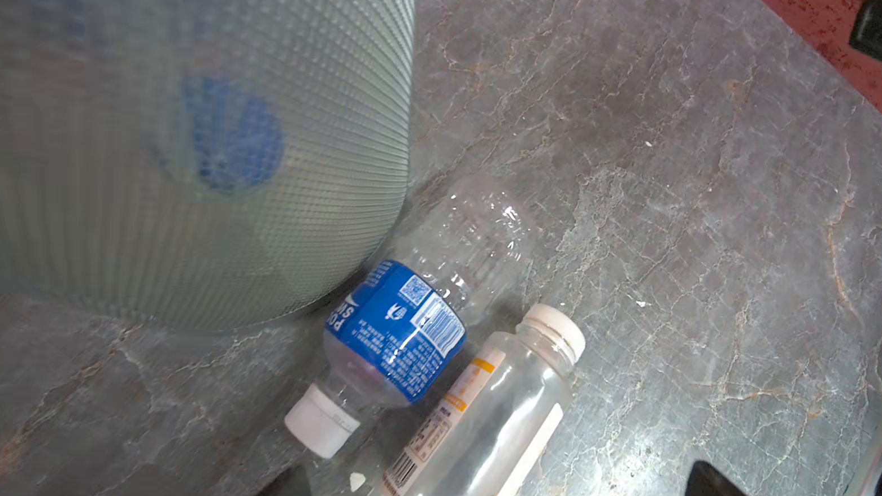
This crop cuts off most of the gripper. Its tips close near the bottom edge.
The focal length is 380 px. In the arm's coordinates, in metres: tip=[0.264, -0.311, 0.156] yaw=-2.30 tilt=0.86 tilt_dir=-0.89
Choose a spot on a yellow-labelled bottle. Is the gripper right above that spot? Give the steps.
Yellow-labelled bottle: pixel (469, 460)
Going straight down, the gripper lands at: (458, 461)
Offset right in the image ≈ 0.006 m
Offset up in the image ≈ 0.000 m
Image right, in the arm's axes = (cos(yaw), sin(yaw)) = (cos(-2.30), sin(-2.30)) = (-0.666, -0.746)
Image up, in the arm's axes = (-sin(yaw), cos(yaw)) = (0.746, -0.666)
Move = offset right · image right + offset up · image up = 0.006 · (-0.666, -0.746) + 0.000 · (0.746, -0.666) = (-0.004, -0.004) m
New position = tip + move = (0.264, -0.311) + (-0.004, -0.004) = (0.260, -0.315) m
Distance to move = √((-0.004)² + (-0.004)²) = 0.006 m
Lined up (within 0.02 m)? 0.006 < 0.02, so yes
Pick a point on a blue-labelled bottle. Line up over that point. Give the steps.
Blue-labelled bottle: pixel (396, 330)
Going straight down, the gripper lands at: (458, 461)
Offset right in the image ≈ -0.032 m
Offset up in the image ≈ 0.054 m
Image right, in the arm's axes = (cos(yaw), sin(yaw)) = (cos(-2.30), sin(-2.30)) = (-0.666, -0.746)
Image up, in the arm's axes = (-sin(yaw), cos(yaw)) = (0.746, -0.666)
Move = offset right · image right + offset up · image up = -0.032 · (-0.666, -0.746) + 0.054 · (0.746, -0.666) = (0.062, -0.012) m
New position = tip + move = (0.264, -0.311) + (0.062, -0.012) = (0.326, -0.323) m
Distance to move = √(0.062² + (-0.012)²) = 0.063 m
Lined up before moving (within 0.02 m)? 0.063 ≥ 0.02, so no
